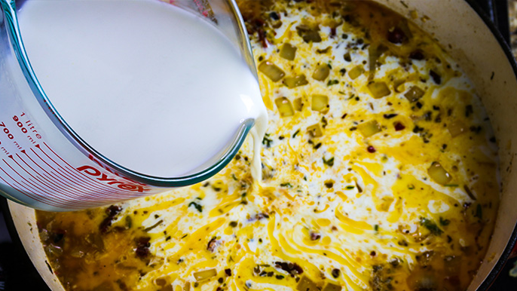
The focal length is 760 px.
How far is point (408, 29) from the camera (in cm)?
58.7
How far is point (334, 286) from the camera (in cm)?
53.7
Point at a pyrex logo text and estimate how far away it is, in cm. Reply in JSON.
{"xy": [111, 179], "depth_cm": 40.3}
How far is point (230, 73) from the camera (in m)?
0.471
